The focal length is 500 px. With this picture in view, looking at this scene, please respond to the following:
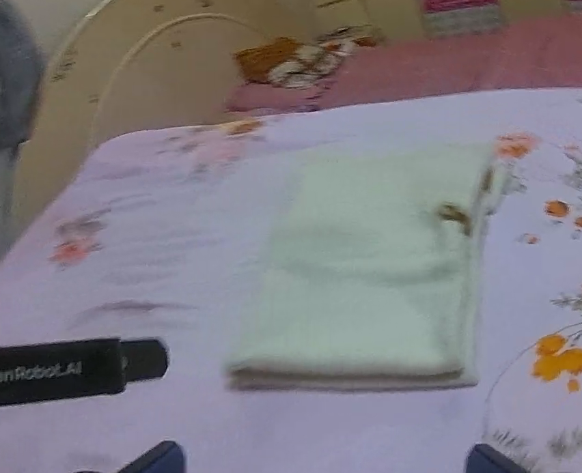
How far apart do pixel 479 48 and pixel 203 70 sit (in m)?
1.04

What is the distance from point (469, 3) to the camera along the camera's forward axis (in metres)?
2.36

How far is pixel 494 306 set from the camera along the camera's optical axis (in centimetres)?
34.3

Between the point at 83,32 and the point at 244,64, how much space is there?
0.77m

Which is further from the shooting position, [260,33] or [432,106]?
[260,33]

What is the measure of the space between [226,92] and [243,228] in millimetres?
1543

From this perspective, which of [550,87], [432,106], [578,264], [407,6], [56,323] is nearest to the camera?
[578,264]

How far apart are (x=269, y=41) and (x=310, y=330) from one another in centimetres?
212.6

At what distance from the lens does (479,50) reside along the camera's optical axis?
176.7 cm

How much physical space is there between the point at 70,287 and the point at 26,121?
86.5cm

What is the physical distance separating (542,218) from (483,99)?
291 mm

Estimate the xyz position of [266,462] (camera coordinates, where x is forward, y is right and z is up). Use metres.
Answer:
(0.314, -0.017, -0.147)

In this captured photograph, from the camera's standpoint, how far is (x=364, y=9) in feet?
8.59

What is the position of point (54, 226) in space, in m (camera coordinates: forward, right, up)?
(0.767, -0.379, 0.028)

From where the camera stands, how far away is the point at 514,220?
16.19 inches

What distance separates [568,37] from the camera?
5.011 ft

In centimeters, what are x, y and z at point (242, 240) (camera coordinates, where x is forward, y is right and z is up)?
(55.5, -5.2, -0.4)

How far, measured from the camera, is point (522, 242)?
1.264 ft

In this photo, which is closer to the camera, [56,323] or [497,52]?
[56,323]

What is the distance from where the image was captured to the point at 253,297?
46.9 cm

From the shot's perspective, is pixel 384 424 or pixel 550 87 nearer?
pixel 384 424

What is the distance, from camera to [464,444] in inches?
10.42

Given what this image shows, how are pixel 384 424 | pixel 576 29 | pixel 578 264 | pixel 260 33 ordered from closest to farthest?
pixel 384 424 < pixel 578 264 < pixel 576 29 < pixel 260 33
